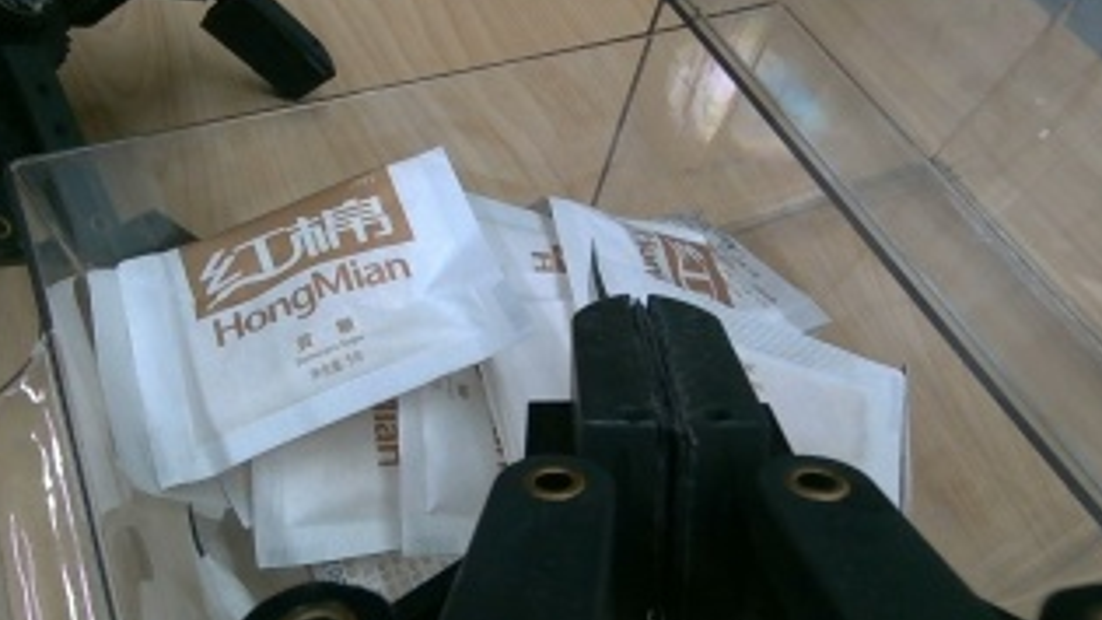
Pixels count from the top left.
(1) How far is the white packet seen at (302,317) from where the picture was taken? (in millimetres)
Solution: approximately 137 mm
(2) Find the distance between the box seen at (988,127) and the camera. (in millimetres)
Solution: approximately 309 mm
